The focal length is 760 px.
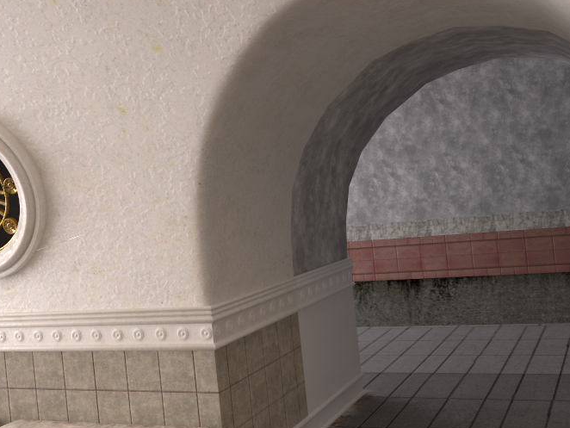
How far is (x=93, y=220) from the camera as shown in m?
4.76

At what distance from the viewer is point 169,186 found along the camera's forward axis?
4.48 metres

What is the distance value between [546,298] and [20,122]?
9183 mm

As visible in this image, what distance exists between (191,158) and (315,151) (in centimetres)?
171

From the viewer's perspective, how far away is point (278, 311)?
17.7 ft

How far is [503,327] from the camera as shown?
9.27 meters

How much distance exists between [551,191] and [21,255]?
28.4ft

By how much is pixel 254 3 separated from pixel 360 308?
963cm

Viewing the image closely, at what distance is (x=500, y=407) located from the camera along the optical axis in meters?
6.12

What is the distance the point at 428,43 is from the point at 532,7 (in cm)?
134

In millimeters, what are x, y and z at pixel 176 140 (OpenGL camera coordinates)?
(-619, 419, -4346)

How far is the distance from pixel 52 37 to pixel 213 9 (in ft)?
3.35

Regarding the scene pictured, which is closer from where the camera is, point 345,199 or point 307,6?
point 307,6

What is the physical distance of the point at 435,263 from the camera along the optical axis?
12.3m

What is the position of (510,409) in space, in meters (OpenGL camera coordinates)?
(1.76, -1.53, -6.05)

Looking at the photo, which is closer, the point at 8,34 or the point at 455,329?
the point at 8,34

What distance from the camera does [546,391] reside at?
645 cm

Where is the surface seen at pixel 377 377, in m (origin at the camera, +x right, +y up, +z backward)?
(0.89, -1.58, -7.44)

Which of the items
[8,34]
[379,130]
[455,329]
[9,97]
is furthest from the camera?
[379,130]

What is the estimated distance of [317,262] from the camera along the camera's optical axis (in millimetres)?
6181

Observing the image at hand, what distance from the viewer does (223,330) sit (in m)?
4.66

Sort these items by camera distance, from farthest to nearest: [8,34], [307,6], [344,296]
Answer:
[344,296], [8,34], [307,6]

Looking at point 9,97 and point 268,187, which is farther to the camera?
point 268,187
